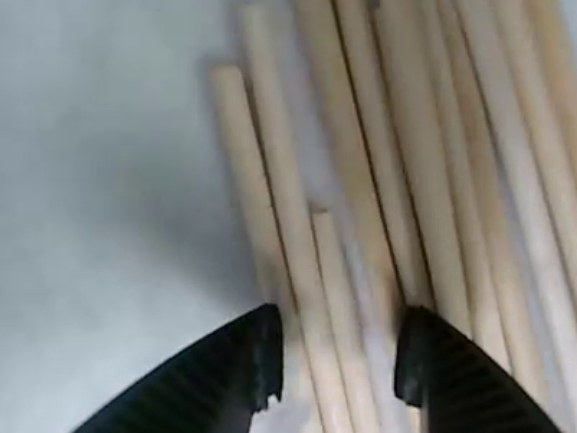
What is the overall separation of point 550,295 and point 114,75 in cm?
11.1

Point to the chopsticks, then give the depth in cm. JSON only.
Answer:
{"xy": [413, 161], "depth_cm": 14.3}

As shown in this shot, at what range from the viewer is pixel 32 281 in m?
0.152

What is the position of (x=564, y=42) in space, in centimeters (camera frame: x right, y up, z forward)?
(6.0, 3.8, 14.0)

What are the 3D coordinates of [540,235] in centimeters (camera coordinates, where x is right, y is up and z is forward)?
(5.8, -0.4, 14.8)

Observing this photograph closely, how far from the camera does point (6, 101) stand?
143 mm

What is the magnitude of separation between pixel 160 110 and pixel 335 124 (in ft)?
0.128

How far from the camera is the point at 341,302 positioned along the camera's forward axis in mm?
149

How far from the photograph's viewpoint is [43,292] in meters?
0.153

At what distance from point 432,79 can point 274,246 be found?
0.051 m

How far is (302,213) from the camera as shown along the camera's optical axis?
14.6cm

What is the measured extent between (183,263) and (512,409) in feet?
0.269

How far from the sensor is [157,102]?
0.144 metres

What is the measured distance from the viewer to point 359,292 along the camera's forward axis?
153mm

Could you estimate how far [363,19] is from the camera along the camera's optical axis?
0.461 ft
